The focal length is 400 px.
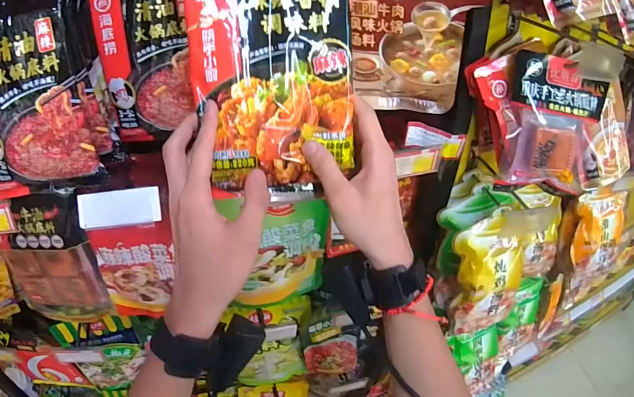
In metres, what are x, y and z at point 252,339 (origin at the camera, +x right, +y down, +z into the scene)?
(-0.050, 0.116, 0.313)

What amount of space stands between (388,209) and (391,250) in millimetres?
34

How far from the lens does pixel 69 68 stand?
31.1cm

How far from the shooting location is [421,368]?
32.8 cm

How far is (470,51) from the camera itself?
1.466 feet

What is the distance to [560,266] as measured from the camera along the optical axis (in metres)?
0.67

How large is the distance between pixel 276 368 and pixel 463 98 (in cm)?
65.0

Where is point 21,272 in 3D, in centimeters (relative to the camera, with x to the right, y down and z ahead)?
(-46.5, 13.0, 51.0)

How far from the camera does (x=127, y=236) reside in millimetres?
498

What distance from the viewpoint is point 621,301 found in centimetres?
139.2

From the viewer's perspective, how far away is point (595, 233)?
23.21 inches

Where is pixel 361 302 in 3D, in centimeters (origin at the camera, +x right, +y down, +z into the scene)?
(4.3, 9.8, 37.1)

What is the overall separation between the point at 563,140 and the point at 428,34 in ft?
0.70

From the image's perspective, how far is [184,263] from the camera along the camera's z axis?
0.926 ft

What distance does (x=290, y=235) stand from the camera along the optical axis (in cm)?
57.5
